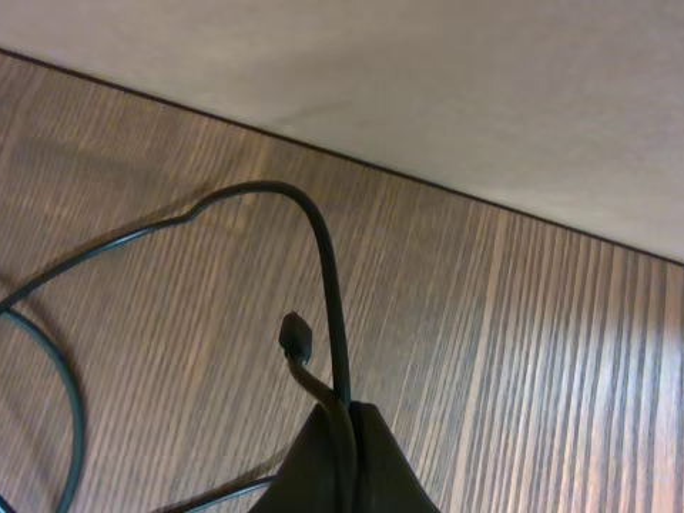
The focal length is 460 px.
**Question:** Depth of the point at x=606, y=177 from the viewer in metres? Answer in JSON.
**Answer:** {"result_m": 0.184}

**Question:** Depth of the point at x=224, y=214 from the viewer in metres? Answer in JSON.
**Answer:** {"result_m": 0.209}

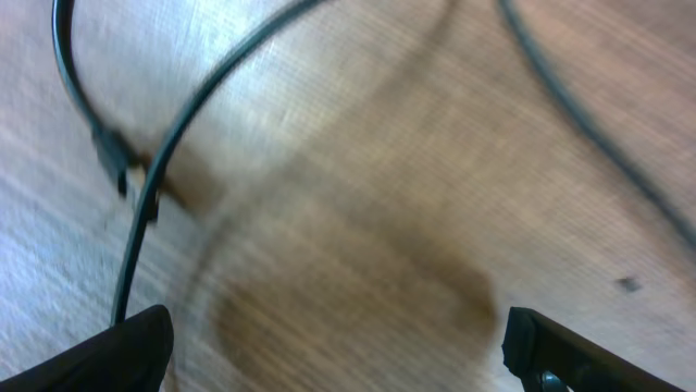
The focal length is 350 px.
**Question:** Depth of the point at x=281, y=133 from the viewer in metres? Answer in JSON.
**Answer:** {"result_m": 0.112}

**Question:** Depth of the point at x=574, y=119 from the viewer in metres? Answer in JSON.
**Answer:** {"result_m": 0.109}

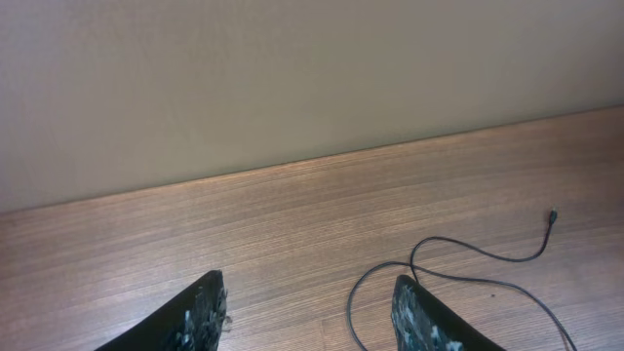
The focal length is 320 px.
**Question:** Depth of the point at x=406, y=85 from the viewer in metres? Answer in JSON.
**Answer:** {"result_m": 0.526}

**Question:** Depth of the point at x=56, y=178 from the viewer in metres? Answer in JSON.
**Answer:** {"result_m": 0.530}

